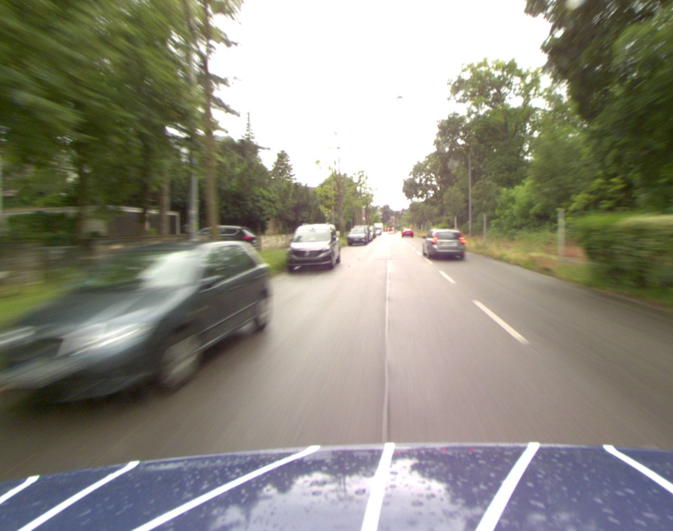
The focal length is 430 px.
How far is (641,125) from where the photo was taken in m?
15.4

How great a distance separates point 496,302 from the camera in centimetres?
896

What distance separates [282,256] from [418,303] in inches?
353

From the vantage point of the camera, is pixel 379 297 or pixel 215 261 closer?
pixel 215 261

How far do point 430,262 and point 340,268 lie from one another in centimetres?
394

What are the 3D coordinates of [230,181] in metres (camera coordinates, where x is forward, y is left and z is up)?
(29.67, 6.95, 5.72)

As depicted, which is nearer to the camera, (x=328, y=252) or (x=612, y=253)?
(x=612, y=253)

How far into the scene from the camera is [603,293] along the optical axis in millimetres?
9666

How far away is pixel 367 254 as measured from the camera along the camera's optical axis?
25142 millimetres

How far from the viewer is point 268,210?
2781cm

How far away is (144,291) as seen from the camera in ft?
20.8

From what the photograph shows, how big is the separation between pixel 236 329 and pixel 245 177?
71.7ft

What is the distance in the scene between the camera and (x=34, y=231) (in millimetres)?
22135

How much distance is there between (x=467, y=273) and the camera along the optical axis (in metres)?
14.2

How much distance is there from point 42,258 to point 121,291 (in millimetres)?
7206

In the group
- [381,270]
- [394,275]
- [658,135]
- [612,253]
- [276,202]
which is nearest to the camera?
[612,253]

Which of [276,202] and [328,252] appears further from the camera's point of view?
[276,202]

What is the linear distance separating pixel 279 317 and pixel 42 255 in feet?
23.4

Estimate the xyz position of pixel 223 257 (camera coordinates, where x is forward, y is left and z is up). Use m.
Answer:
(6.18, 1.52, 0.12)

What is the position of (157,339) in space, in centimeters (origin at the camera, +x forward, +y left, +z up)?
(428, 162, -67)

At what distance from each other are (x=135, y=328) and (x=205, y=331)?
910mm

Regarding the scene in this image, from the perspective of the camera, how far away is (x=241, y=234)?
24.7 metres

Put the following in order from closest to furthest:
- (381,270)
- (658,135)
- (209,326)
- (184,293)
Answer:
(209,326), (184,293), (381,270), (658,135)
